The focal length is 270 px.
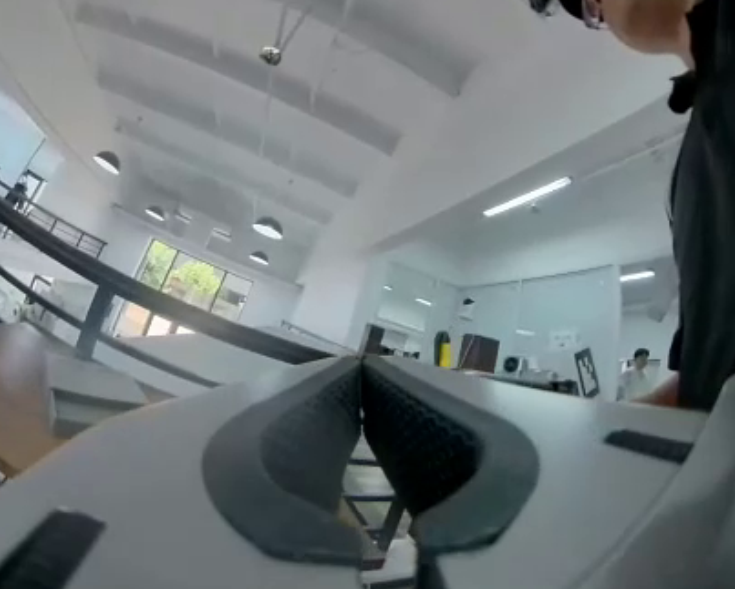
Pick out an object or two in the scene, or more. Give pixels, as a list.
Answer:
- box [104, 387]

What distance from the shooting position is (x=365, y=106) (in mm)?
2935

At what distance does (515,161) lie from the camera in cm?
139.3

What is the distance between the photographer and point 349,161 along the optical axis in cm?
403.6

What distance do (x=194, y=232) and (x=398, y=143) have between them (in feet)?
18.141

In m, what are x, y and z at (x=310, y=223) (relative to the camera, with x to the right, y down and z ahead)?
(-1.302, -1.602, 6.034)

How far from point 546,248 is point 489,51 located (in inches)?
95.10

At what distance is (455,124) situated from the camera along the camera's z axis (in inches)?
84.72

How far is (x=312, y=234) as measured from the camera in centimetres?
655.1

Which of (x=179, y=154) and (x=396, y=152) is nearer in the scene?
(x=396, y=152)

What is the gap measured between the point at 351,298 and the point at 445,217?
7.126ft

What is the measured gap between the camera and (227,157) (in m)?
4.401

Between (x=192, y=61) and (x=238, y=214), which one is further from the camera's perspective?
(x=238, y=214)

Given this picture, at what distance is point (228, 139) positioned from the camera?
3799 millimetres

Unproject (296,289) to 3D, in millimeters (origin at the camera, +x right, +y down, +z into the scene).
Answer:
(-1878, -113, 7200)

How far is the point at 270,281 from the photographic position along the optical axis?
22.896ft

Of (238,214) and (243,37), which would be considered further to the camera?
(238,214)

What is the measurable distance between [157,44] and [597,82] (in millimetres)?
4729
